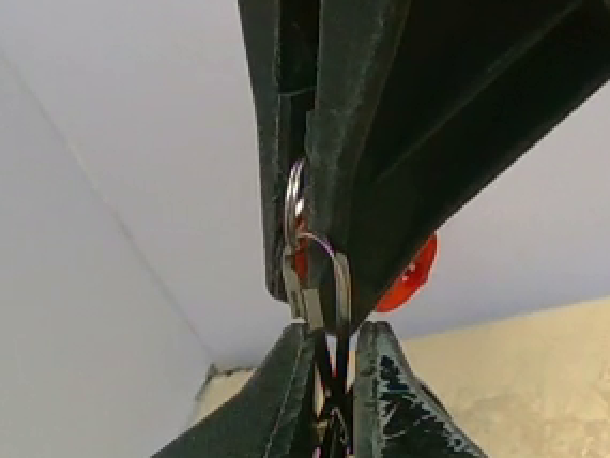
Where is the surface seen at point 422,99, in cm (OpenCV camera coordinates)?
(2.0, -2.2, 13.8)

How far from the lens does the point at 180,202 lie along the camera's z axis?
922mm

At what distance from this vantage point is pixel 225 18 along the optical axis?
2.540ft

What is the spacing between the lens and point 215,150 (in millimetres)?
865

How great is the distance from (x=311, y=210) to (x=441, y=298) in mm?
753

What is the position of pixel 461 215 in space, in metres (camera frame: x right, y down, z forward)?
(0.155, -0.014, 0.810)

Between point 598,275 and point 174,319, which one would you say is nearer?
point 598,275

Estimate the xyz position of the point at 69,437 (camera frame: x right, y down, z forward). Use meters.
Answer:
(-0.227, 0.203, 0.842)

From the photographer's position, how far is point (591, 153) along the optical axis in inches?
28.65

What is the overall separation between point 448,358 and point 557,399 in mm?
139

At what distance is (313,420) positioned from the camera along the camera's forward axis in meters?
0.11

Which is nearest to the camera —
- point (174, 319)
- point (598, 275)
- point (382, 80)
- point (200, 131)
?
point (382, 80)

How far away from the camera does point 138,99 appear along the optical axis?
862mm

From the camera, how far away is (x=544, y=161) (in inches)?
29.41

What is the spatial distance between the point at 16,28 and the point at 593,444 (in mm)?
673

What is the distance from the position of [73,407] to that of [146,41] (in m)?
0.37

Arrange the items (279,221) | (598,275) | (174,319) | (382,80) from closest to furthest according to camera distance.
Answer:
(382,80) → (279,221) → (598,275) → (174,319)

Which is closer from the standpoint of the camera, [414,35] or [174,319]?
[414,35]

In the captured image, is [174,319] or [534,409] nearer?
[534,409]

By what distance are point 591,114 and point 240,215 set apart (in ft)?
1.26

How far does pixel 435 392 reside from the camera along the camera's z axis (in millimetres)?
772

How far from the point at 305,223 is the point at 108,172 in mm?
820

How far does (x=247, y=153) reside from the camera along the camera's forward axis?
2.800 ft
